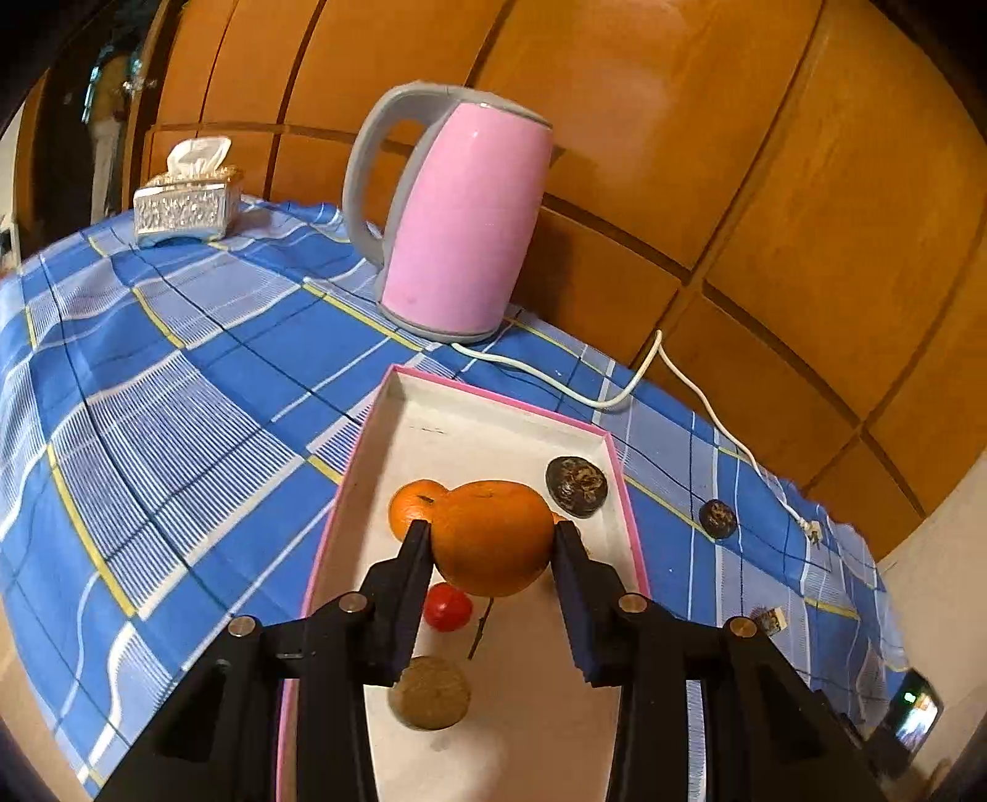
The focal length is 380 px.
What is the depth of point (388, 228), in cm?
31.7
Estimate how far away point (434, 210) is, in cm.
28.7
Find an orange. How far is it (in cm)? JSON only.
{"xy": [491, 530], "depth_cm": 10.4}
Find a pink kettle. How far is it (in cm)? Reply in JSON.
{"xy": [467, 196], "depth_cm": 27.8}
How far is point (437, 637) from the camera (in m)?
0.177
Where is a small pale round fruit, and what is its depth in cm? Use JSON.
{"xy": [430, 697], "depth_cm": 13.1}
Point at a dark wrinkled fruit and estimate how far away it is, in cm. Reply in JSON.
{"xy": [577, 485], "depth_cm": 26.3}
